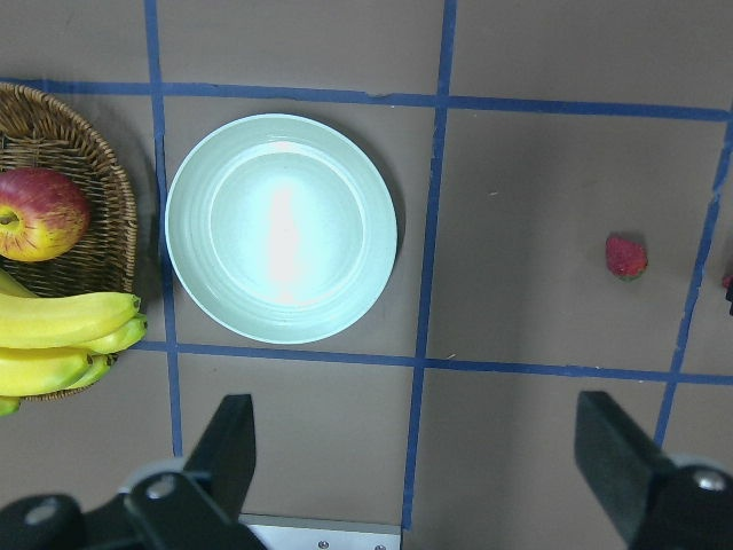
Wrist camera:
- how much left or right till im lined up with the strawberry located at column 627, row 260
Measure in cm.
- Right: 19.4 cm
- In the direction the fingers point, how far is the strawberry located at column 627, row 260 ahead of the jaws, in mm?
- Around 303 mm
